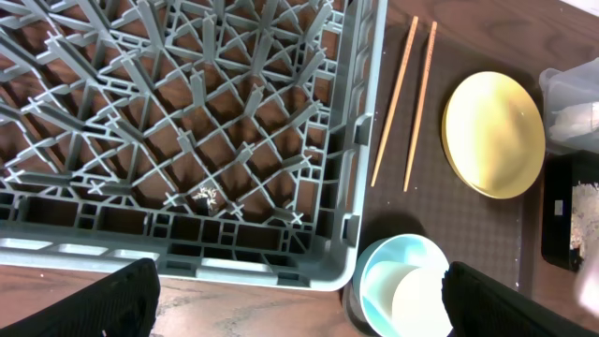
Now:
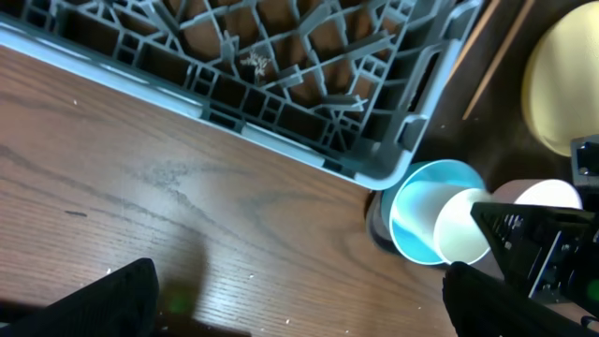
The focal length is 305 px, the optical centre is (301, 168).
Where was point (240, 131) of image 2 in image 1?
[194, 273]
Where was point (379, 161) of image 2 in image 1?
[332, 259]
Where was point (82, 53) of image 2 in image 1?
[43, 239]
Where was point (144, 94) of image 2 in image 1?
[101, 266]
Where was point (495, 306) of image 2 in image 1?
on the gripper
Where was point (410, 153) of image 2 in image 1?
[354, 249]
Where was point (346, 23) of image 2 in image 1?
[277, 144]
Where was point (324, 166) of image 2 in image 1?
[278, 283]
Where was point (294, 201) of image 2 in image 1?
[270, 311]
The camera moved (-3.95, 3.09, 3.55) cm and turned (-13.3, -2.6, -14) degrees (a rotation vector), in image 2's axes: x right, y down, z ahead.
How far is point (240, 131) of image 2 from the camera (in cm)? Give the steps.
Match in image 1: (194, 273)
Lens distortion: small
Without the rotation = (194, 273) rotated by (13.3, 2.6, 14) degrees = (201, 173)
Parallax in y = 173 − 131 = 42 px
Pixels from centre = 173 − 168 = 5 px
Depth = (focal length × move down − pixels from centre × move ahead) / parallax = (305 × 3.09 − 5 × 3.55) / 42 = (942.45 − 17.75) / 42 = 924.7 / 42 = 22.0 cm
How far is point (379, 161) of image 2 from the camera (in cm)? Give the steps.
Match in image 1: (332, 259)
Lens distortion: small
Without the rotation = (332, 259) rotated by (13.3, 2.6, 14) degrees = (331, 193)
Parallax in x = 331 − 379 = -48 px
Pixels from centre = 331 − 301 = 30 px
Depth = (focal length × move right − pixels from centre × move ahead) / parallax = (305 × (-3.95) − 30 × 3.55) / (-48) = (-1204.75 − 106.5) / (-48) = -1311.25 / (-48) = 27.3 cm
